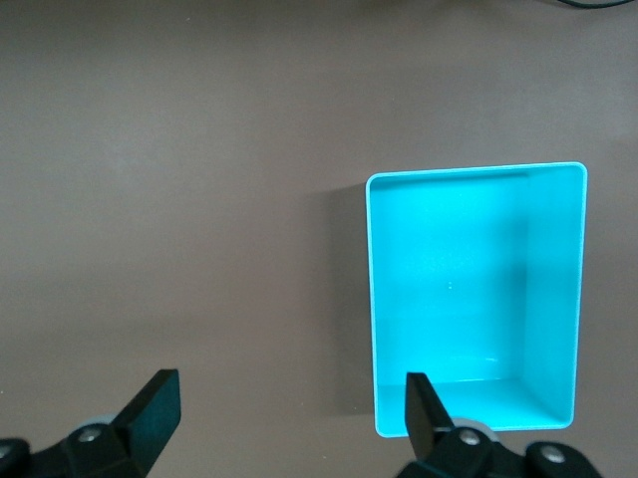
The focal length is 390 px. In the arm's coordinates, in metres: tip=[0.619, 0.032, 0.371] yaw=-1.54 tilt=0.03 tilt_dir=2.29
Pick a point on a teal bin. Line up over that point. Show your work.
Teal bin: pixel (475, 248)
Going straight down, the gripper lands at: (318, 246)
Error right in the picture ≈ 0.216 m
Error up in the picture ≈ -0.004 m
Picture right, in the arm's axes = (cos(yaw), sin(yaw)) = (cos(-1.54), sin(-1.54)) = (0.031, -1.000)
Picture up, in the arm's axes = (-sin(yaw), cos(yaw)) = (1.000, 0.031)
Move = error right × picture right + error up × picture up = 0.216 × (0.031, -1.000) + (-0.004) × (1.000, 0.031) = (0.003, -0.216) m
Goal = tip + move = (0.619, 0.032) + (0.003, -0.216) = (0.622, -0.184) m
Length of the move = √(0.003² + (-0.216)²) = 0.216 m
Lined up before the move (within 0.02 m)? 0.216 ≥ 0.02, so no
